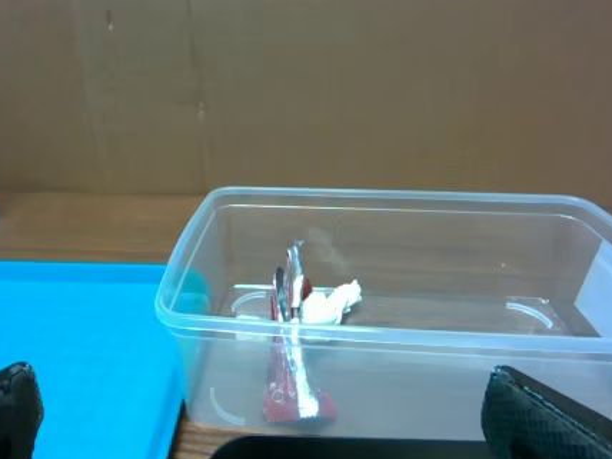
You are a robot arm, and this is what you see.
3D dist point column 150, row 262 to the wrapper located at column 292, row 352: 27.8 centimetres.
3D dist point column 76, row 225 to point column 119, row 422: 32.7 centimetres.
3D dist point column 409, row 305 to point column 205, row 303: 18.6 centimetres.
3D dist point column 65, row 145 to point column 248, row 312: 39.1 centimetres.
nearer the camera, point column 150, row 262 or the wrapper located at column 292, row 352: The wrapper located at column 292, row 352.
point column 65, row 145 range from camera: 60.4 centimetres.
nearer to lens (point column 248, row 312 / point column 119, row 422): Point column 119, row 422.
point column 409, row 305 depth (from camera): 42.8 centimetres.
